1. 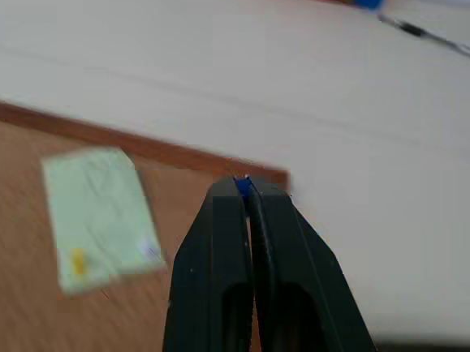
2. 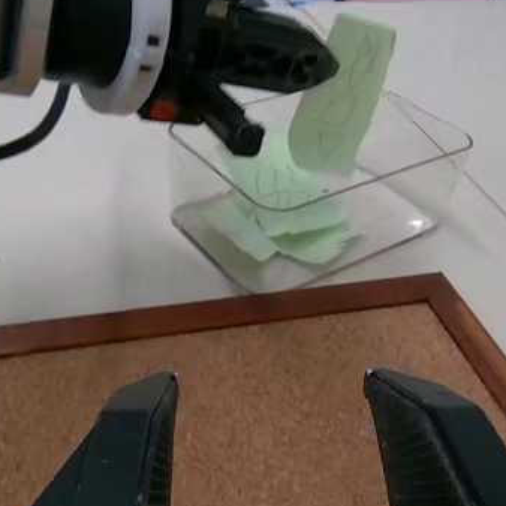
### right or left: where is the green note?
Right

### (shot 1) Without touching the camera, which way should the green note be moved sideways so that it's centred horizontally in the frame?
Right

